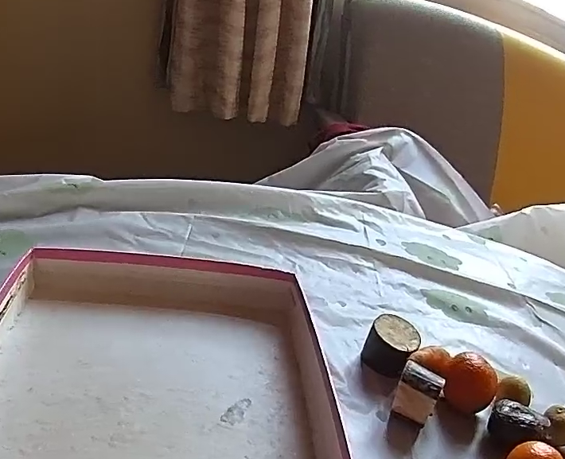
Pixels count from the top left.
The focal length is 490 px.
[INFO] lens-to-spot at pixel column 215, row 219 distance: 44.6 cm
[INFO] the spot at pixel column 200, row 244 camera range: 40.8 cm
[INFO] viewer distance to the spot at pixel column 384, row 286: 41.1 cm
